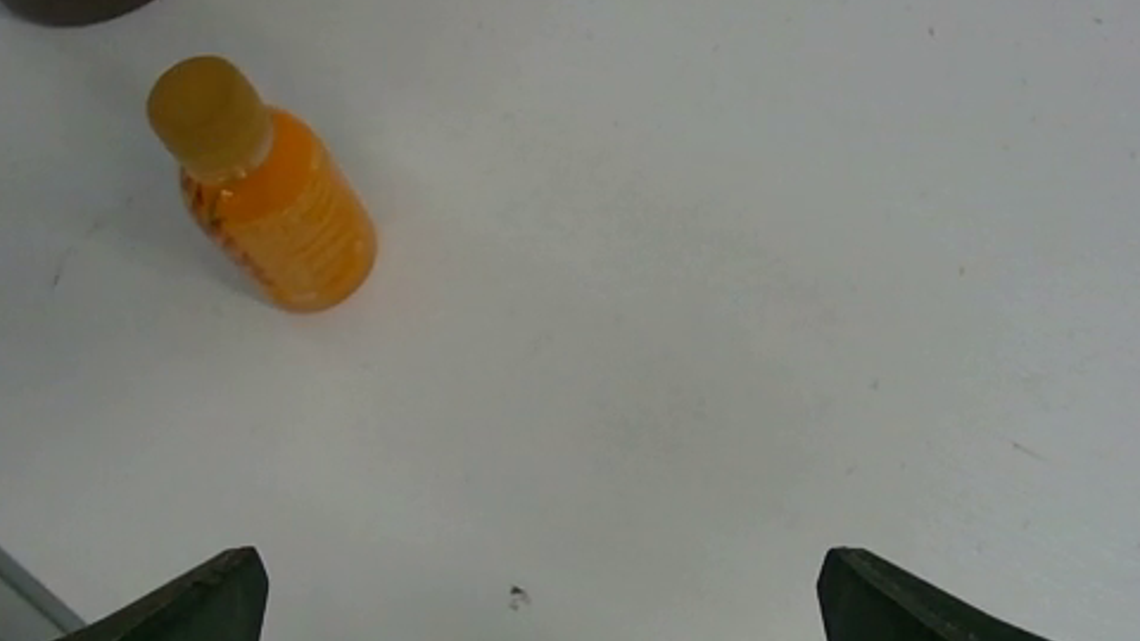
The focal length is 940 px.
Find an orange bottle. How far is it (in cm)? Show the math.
Position in the image: (262, 186)
Endpoints: (158, 81), (360, 282)
Apparent size = sqrt((360 - 158)**2 + (282 - 81)**2) = 285 px
Physical size ~ 12.1 cm
Distance = focal length * physical size / apparent size = 940 * 12.1 / 285 = 39.9 cm
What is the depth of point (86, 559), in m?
0.414
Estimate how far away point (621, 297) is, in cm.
41.3
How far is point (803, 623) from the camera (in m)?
0.351
